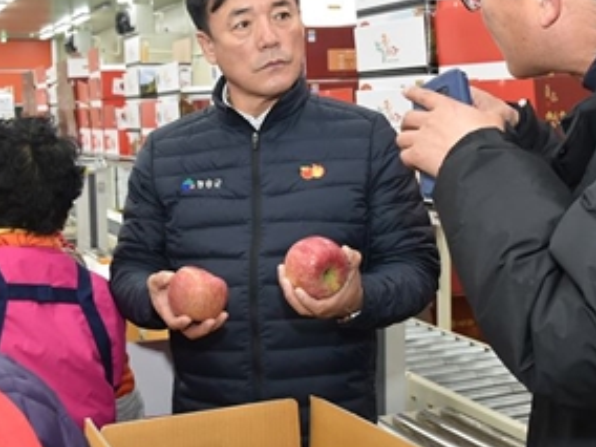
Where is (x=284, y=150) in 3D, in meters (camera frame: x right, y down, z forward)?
(-0.03, -0.17, 2.11)

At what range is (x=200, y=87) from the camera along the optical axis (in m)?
9.32

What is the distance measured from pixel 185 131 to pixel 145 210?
221 millimetres

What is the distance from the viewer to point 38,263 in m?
2.15

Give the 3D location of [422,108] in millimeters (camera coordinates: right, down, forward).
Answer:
(190, -177, 1384)

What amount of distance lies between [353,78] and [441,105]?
261 inches

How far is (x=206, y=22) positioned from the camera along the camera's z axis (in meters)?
2.20

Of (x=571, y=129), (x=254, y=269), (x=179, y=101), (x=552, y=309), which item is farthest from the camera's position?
(x=179, y=101)

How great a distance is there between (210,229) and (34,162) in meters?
0.53

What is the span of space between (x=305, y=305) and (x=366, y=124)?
1.78 ft

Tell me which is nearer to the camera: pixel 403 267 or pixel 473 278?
pixel 473 278

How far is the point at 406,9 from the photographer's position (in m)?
5.44

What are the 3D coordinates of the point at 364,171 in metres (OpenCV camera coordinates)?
(0.15, -0.13, 2.14)

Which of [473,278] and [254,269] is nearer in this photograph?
[473,278]

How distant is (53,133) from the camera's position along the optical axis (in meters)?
2.41

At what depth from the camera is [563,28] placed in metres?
1.27

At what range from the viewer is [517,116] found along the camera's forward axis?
1571 mm

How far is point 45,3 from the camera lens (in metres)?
21.1

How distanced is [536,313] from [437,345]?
8.12ft

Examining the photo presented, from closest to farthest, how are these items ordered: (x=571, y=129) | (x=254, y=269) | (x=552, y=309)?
(x=552, y=309), (x=571, y=129), (x=254, y=269)

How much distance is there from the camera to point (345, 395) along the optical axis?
214 centimetres

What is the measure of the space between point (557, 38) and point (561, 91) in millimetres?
3157

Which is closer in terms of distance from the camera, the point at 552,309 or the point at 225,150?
the point at 552,309
